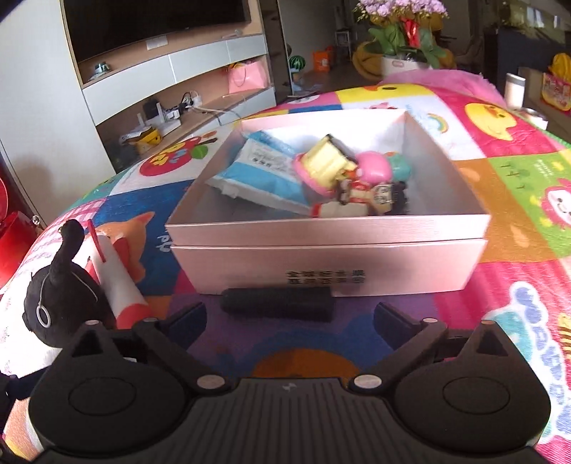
Is distance camera to the spot at pixel (219,138) smaller than 20 cm? Yes or no?
No.
What distance separates the flower pot from the camera?
Approximately 79.2 cm.
How distant is the spot at pixel (246,287) from the spot at pixel (338,223)?
Approximately 8.2 cm.
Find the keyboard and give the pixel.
No keyboard in view, so I can't say.
How far away from the viewer does the open pink box at (328,228) sit?
Approximately 13.8 cm.
Of the two, the spot at pixel (466,82) and the black cylinder, which is closest to the camera?
The black cylinder.
